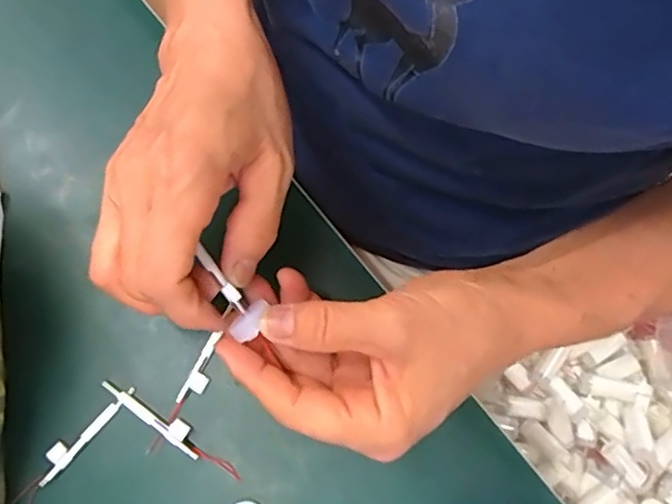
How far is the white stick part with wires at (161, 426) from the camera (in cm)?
29.4
